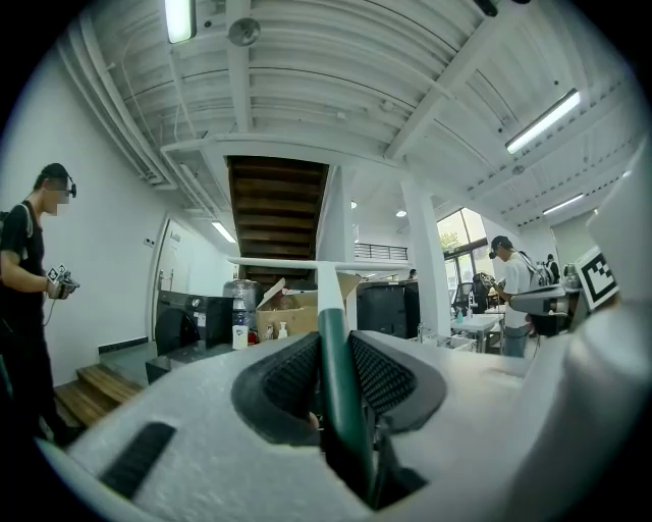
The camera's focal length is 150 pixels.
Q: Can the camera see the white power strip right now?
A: No.
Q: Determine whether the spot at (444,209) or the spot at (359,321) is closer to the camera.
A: The spot at (359,321).
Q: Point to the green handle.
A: (337,379)
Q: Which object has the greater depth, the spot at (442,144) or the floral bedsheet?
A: I don't see a floral bedsheet.
